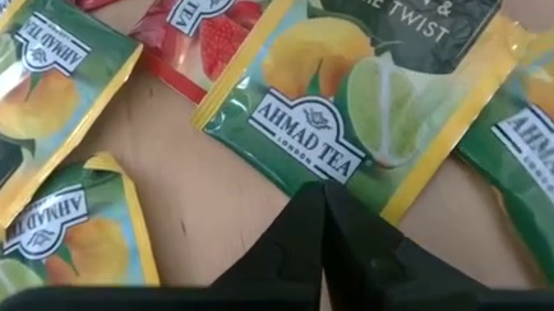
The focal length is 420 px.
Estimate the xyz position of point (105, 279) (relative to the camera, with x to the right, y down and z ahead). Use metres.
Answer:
(-0.047, 0.034, 0.116)

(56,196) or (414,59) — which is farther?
(56,196)

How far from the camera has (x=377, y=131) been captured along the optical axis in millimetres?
105

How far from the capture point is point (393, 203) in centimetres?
10.3

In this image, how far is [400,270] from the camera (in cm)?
6.4

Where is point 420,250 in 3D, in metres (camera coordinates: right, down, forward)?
(0.025, 0.016, 0.071)

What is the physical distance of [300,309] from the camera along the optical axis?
0.116ft

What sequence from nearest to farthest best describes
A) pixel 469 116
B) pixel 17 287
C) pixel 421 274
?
pixel 421 274 → pixel 469 116 → pixel 17 287

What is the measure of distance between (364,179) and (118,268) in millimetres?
71

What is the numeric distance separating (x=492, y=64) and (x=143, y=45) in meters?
0.104

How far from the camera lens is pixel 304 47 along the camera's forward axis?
0.113 metres

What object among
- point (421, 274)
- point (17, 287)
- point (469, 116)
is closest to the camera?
point (421, 274)

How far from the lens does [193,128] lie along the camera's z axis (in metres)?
0.128

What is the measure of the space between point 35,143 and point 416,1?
121mm

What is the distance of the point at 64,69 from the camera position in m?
0.137

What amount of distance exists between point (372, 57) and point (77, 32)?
0.329ft

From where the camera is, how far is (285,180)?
111 millimetres

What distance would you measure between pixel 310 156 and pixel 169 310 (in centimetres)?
7.7

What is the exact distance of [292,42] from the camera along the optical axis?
0.115 m

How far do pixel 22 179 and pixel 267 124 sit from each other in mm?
79

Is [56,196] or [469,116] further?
[56,196]

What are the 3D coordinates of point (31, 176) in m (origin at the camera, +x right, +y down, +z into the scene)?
(-0.076, 0.006, 0.129)

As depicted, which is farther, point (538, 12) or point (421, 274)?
point (538, 12)
